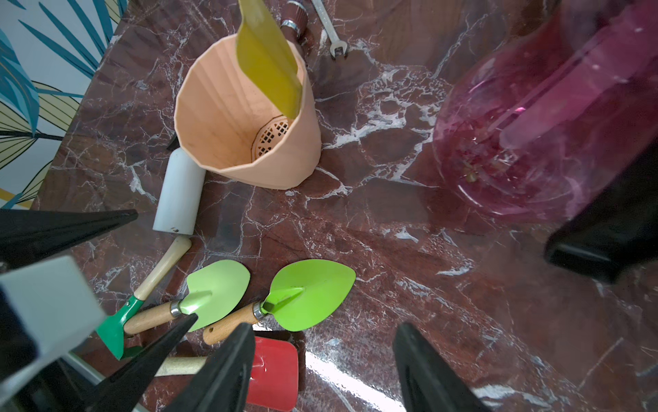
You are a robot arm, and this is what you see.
[request] If this photo were rotated 180 degrees, which would then sit nearer the top edge, the silver wrench near (339, 46) or the lime-green trowel near (312, 285)?
[reply] the lime-green trowel
[request] If I tell someone to run a cable straight from the camera to one object, which needs less cable, the yellow scoop near (266, 59) or the lime-green trowel near (312, 285)?
[reply] the yellow scoop
[request] If y increases upward from the bottom of the image, is the y of the silver wrench near (339, 46) minus the y of the lime-green trowel near (312, 285) positive or negative?
[reply] positive
